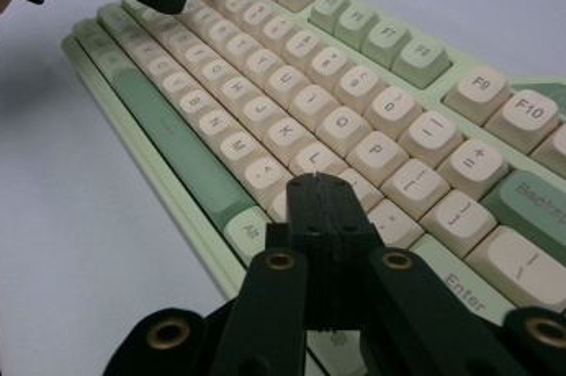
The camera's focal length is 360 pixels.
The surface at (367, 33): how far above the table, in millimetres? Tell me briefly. It's 34 millimetres up.
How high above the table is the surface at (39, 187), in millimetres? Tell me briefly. Its height is 0 millimetres.
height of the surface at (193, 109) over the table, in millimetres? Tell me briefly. It's 29 millimetres up.
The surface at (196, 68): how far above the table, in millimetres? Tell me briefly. Its height is 28 millimetres.
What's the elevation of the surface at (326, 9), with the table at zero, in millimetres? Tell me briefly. Its height is 37 millimetres.
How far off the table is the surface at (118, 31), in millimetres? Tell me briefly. It's 29 millimetres up.
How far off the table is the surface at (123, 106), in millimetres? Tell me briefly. It's 23 millimetres up.
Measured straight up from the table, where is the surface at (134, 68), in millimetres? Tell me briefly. Its height is 26 millimetres.
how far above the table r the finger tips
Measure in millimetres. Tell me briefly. The tips are 46 millimetres up.
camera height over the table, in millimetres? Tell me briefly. The camera is at 145 millimetres.
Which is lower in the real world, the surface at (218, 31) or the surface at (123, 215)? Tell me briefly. The surface at (123, 215) is lower.
